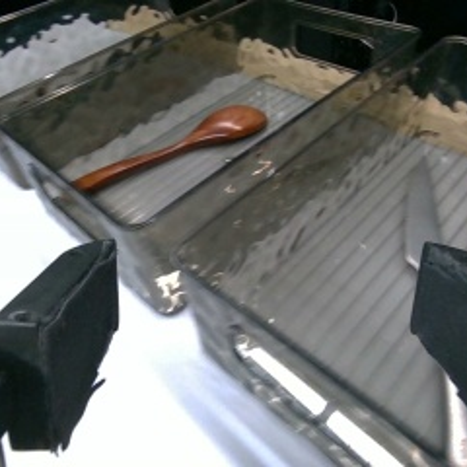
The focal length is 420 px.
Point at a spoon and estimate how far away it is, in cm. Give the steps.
Pixel: (234, 121)
Edges: (78, 177), (262, 112)
Span in pixels = √((262 - 78)² + (177 - 112)²) = 195 px
True span ≈ 16.1 cm
Distance from the camera = focal length × true span / span in pixels = 420 × 16.1 / 195 = 34.7 cm
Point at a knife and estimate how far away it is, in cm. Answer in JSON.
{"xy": [423, 230], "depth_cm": 26.6}
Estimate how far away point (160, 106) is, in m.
0.358
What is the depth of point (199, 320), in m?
0.199
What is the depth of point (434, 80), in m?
0.310
